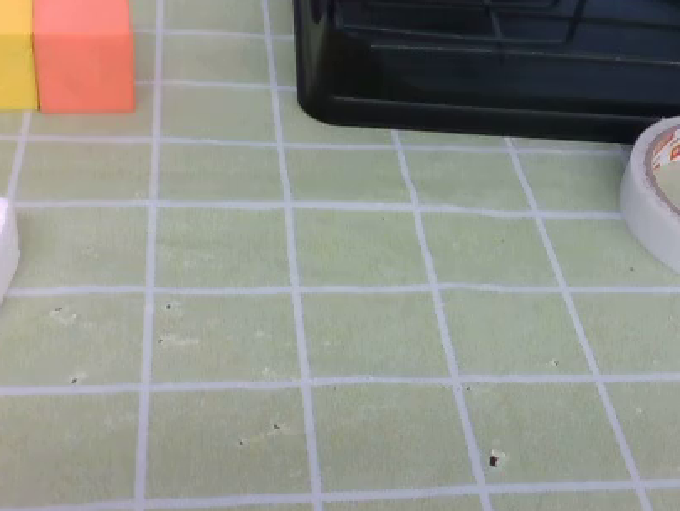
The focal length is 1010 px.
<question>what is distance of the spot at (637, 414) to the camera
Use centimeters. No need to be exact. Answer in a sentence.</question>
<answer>The estimated depth of the spot at (637, 414) from the camera is 33 cm.</answer>
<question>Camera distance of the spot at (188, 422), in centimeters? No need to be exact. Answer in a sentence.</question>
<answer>From where the picture was taken, the spot at (188, 422) is about 31 cm away.</answer>
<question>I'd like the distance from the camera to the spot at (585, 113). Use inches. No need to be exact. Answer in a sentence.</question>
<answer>From the lens, the spot at (585, 113) is about 17 in away.</answer>
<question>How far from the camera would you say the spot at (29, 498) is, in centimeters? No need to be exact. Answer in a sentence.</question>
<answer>The spot at (29, 498) appears at a camera distance of 29 cm.</answer>
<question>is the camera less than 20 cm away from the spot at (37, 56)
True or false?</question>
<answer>false</answer>
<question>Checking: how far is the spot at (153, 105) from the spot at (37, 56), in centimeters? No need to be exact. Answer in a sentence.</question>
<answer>The estimated distance from the spot at (37, 56) to the spot at (153, 105) is 5 cm.</answer>
